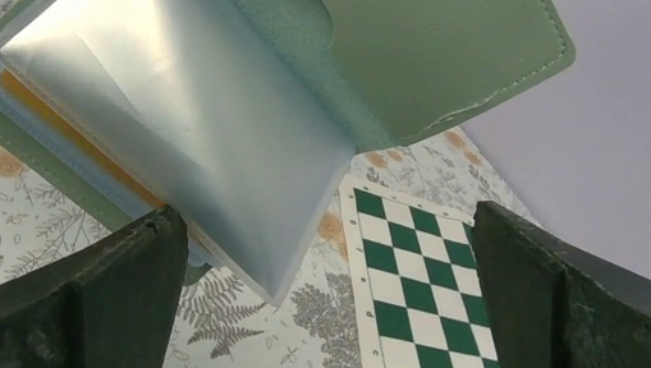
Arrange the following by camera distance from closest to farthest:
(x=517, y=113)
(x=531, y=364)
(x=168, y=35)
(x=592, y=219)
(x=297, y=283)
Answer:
(x=531, y=364), (x=168, y=35), (x=297, y=283), (x=592, y=219), (x=517, y=113)

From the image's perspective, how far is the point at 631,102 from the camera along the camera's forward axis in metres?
0.67

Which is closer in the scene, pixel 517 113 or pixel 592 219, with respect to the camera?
pixel 592 219

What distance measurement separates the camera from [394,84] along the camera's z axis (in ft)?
0.49

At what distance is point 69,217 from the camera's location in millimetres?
419

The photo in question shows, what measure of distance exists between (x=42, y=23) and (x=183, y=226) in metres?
0.06

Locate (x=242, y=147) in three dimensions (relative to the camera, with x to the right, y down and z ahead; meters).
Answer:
(-0.021, -0.009, 0.142)

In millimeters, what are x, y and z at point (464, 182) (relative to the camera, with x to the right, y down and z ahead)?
(189, -3, 751)

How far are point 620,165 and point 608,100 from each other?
0.277 feet

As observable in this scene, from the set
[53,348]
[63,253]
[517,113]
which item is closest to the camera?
[53,348]

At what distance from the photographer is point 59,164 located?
0.469 ft

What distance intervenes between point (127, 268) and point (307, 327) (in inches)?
14.10

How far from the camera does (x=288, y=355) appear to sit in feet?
1.40

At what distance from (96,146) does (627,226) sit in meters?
0.70

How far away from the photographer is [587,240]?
28.47 inches

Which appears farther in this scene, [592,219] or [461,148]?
[461,148]

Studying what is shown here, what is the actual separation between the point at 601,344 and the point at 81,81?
0.11 metres

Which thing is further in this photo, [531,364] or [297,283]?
[297,283]

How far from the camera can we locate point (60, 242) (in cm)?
40.2

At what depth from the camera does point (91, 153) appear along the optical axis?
5.38 inches

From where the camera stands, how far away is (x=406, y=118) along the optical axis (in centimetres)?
15.5

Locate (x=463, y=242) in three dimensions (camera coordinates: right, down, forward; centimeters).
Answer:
(16.0, 6.6, 64.2)

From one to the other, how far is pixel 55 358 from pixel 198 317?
0.34 m
